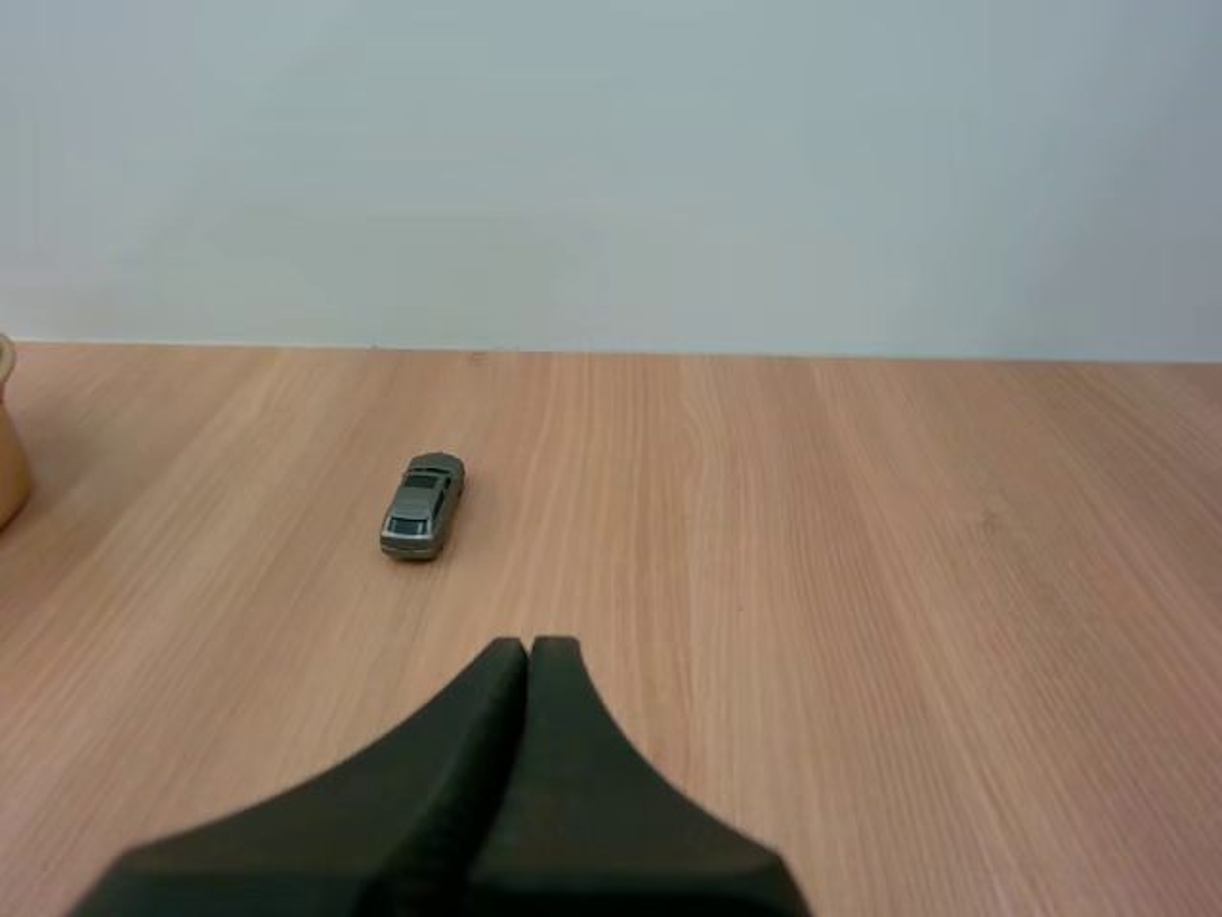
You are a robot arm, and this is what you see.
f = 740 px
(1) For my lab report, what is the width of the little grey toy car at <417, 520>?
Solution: The little grey toy car at <417, 520> is roughly 1.0 inches across.
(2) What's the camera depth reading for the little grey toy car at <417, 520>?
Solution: The distance from the camera to the little grey toy car at <417, 520> comes out to 12.4 inches.
